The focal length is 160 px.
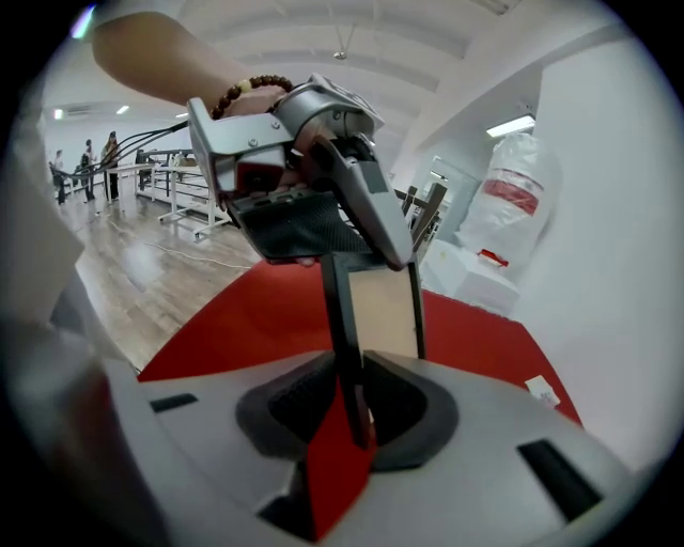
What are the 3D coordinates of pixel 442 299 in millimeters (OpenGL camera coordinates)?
(243, -71, -364)

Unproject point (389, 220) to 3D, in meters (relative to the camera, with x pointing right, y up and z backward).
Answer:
(0.030, 0.034, -0.104)

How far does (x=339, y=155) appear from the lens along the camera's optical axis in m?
0.092

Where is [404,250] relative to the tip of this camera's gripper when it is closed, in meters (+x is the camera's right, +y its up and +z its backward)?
(0.049, 0.068, -0.004)

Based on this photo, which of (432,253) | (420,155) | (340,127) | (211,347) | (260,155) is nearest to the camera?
(260,155)

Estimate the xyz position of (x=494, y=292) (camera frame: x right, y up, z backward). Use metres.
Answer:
(0.470, -0.066, -0.400)

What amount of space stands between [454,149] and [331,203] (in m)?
4.673

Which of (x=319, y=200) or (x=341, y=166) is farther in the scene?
(x=319, y=200)

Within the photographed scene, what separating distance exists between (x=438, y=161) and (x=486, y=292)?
4.581 meters

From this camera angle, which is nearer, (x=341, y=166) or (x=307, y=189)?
(x=341, y=166)

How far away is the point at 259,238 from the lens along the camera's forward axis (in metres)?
0.112

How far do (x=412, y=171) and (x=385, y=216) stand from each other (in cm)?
464.8

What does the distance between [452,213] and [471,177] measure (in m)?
1.139

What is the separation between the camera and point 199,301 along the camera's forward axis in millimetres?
1106

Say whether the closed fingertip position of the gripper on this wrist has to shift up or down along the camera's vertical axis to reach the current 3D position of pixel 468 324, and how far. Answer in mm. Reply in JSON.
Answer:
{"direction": "down", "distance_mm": 66}

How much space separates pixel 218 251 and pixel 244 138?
219.4 centimetres

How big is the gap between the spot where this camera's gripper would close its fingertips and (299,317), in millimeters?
112

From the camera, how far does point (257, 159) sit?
7.4cm

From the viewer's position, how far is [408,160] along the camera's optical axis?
11.503 feet

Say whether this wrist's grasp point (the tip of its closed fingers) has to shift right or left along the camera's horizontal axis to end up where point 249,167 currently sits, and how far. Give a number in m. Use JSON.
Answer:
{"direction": "left", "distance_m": 0.049}

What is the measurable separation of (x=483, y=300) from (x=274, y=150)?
0.614 metres

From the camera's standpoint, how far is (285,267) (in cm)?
28.8

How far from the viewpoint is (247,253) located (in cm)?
178.6

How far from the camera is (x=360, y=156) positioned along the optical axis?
10.1 centimetres

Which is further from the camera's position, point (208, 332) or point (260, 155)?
point (208, 332)

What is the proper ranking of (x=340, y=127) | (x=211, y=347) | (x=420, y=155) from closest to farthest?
(x=340, y=127)
(x=211, y=347)
(x=420, y=155)

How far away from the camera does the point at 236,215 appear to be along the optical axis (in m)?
0.106
